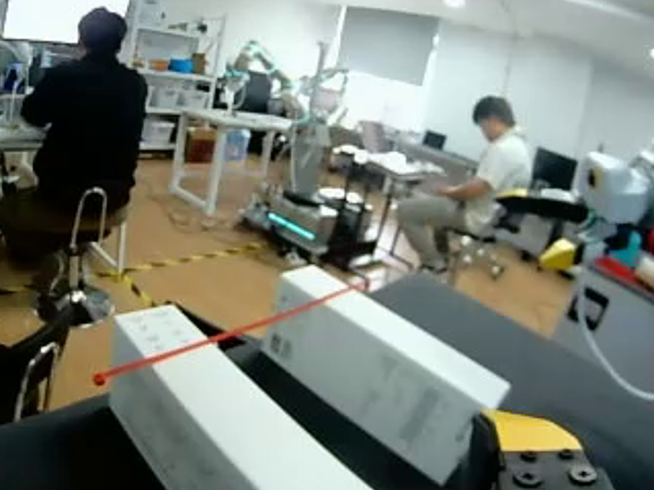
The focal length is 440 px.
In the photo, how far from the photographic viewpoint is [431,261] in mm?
2532

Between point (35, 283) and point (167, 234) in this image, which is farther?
point (167, 234)

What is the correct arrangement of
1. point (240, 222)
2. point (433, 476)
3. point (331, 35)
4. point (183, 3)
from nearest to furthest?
point (433, 476) < point (240, 222) < point (183, 3) < point (331, 35)

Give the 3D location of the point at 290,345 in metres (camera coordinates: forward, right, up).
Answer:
(0.501, -0.041, -0.118)

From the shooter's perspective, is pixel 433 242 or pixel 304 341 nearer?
pixel 304 341

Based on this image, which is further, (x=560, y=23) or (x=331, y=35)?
(x=331, y=35)

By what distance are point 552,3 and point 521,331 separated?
3.83 metres

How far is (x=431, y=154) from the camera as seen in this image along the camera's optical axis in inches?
201.69

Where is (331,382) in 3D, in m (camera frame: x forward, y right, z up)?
(0.470, 0.009, -0.152)

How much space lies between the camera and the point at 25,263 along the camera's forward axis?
1837mm

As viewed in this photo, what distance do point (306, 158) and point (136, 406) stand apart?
279.4 cm

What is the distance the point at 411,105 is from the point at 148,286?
15.608 ft

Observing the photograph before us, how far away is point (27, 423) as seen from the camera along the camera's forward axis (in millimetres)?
303

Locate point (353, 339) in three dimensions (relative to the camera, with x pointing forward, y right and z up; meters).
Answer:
(0.446, 0.030, -0.097)

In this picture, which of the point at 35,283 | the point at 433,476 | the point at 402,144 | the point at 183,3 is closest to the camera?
the point at 433,476

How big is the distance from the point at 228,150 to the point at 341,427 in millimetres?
5153

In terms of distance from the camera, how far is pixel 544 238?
179.12 inches

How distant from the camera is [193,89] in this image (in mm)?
4588

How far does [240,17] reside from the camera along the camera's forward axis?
492.6 cm

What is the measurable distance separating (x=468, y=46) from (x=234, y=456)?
19.247ft

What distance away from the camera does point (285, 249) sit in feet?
9.48

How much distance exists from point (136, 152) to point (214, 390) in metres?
1.43

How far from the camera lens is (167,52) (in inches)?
167.08
